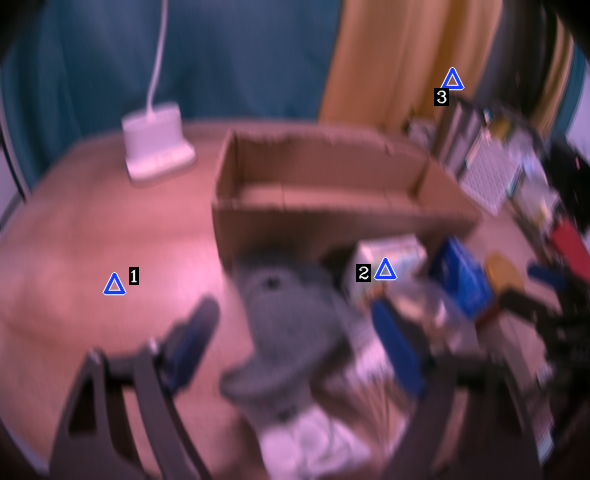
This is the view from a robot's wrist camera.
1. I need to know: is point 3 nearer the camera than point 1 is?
No.
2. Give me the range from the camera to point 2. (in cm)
About 14.8 centimeters.
